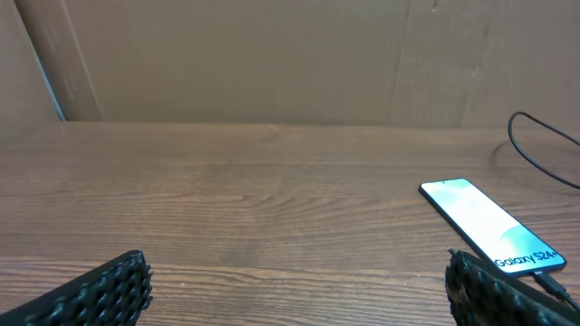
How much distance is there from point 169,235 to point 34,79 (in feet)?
1.799

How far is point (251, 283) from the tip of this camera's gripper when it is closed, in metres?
0.212

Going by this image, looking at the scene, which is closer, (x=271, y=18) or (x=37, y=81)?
(x=271, y=18)

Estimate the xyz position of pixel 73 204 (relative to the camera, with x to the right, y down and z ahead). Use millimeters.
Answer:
(-296, 55, 398)

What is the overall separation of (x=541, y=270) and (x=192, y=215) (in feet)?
1.265

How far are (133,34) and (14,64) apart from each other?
9.71 inches

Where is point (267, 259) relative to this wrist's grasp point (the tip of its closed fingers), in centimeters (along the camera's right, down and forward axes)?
(-2.3, 6.8, 21.6)

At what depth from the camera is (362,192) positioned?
1.352 ft

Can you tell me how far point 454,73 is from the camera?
1.814 feet

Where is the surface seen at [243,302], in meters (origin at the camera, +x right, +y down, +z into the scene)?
(-0.043, 0.127, 0.268)

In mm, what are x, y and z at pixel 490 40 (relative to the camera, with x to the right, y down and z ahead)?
(357, -220, 519)

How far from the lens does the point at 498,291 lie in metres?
0.068

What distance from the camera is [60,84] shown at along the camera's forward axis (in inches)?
24.83

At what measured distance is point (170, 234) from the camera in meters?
0.346

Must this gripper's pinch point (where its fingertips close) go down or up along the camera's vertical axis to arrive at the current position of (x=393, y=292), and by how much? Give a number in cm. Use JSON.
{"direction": "down", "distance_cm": 8.8}

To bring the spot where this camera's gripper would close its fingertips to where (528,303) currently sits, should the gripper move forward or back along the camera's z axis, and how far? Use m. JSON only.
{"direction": "back", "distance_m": 0.033}

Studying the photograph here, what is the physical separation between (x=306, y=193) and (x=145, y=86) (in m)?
0.438

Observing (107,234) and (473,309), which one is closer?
(473,309)

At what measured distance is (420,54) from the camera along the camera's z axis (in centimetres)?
53.9

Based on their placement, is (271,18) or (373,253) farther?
(271,18)

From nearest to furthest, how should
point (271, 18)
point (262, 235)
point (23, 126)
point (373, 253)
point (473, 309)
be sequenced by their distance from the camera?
point (473, 309), point (373, 253), point (262, 235), point (271, 18), point (23, 126)

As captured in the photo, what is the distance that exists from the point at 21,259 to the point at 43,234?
0.120ft

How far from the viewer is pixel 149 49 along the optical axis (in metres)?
0.578

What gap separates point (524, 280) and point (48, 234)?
52.0 cm

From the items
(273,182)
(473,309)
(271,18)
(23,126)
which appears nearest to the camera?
(473,309)

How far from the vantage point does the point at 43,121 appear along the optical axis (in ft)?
2.110

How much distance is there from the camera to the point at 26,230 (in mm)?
353
